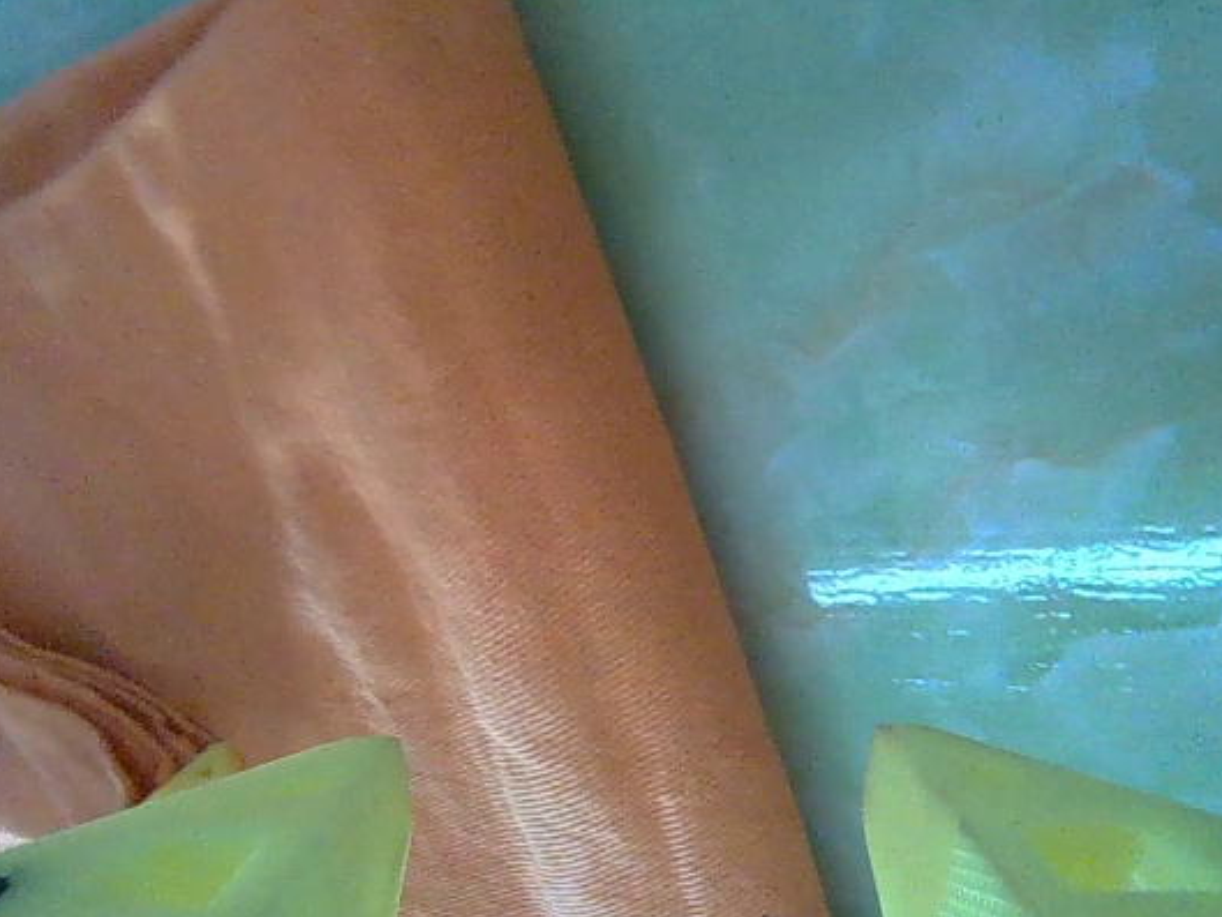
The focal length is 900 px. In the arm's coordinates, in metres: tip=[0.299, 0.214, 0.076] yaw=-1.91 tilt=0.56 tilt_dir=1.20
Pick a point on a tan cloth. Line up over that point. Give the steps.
Tan cloth: at (278, 456)
Where the gripper would land: (841, 518)
Error right in the picture ≈ -0.110 m
Error up in the picture ≈ -0.006 m (measured in the arm's xy plane; from this camera angle, the point appears above the landing spot)
Picture right, in the arm's axes = (cos(yaw), sin(yaw)) = (cos(-1.91), sin(-1.91)) = (-0.333, -0.943)
Picture up, in the arm's axes = (-sin(yaw), cos(yaw)) = (0.943, -0.333)
Move = error right × picture right + error up × picture up = -0.110 × (-0.333, -0.943) + (-0.006) × (0.943, -0.333) = (0.031, 0.106) m
Goal = tip + move = (0.299, 0.214) + (0.031, 0.106) = (0.330, 0.320) m
Length of the move = √(0.031² + 0.106²) = 0.110 m
Lined up to begin with (within 0.02 m)? 0.110 ≥ 0.02, so no
